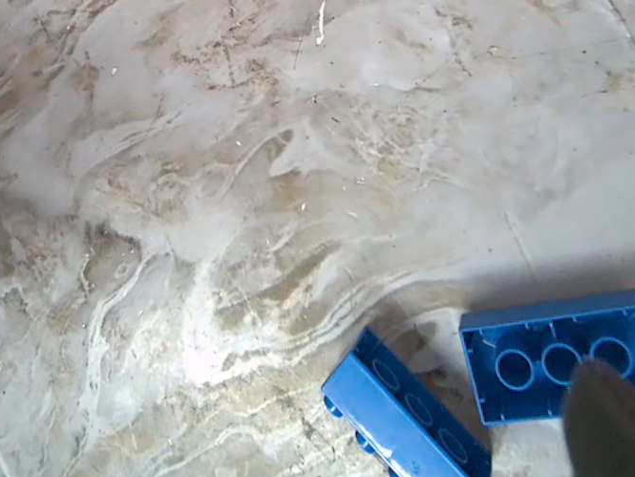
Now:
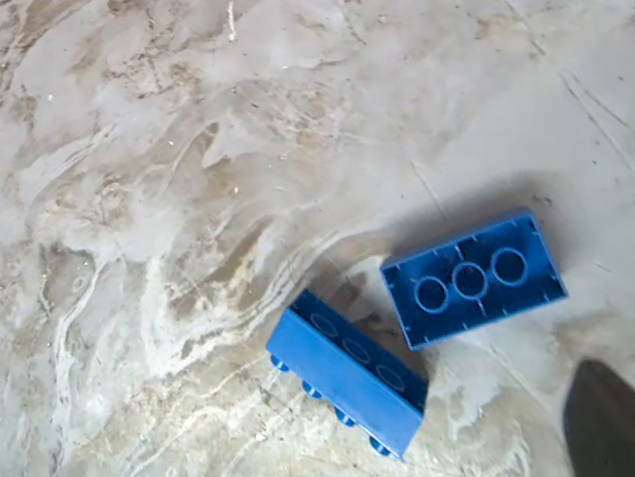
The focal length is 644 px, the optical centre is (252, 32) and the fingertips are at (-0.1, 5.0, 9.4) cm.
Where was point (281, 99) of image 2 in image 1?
[365, 118]
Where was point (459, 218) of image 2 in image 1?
[553, 286]
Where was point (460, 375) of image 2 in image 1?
[529, 455]
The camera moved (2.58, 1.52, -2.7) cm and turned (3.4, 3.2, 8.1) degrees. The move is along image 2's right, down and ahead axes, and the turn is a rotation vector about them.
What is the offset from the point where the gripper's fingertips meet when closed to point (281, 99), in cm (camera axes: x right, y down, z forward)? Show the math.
Same point in image 1: (365, 118)
Lens distortion: small
Corrected for the turn = (365, 118) rotated by (-3.4, -3.2, -8.1) degrees = (343, 142)
Parallax in x = 343 - 281 = 62 px
Pixels from centre = 343 - 252 = 91 px
Depth = (focal length * move right - pixels from centre * move ahead) / parallax = (644 * 2.58 - 91 * (-2.7)) / 62 = (1661.52 - (-245.7)) / 62 = 1907.22 / 62 = 30.8 cm
Right of the camera: about 1.4 cm
Down from the camera: about 3.0 cm
Offset = (right, down, depth) - fingertips = (1.4, 3.0, 30.8) - (-0.1, 5.0, 9.4) = (1.5, -2.0, 21.4) cm
Between the fingers? no
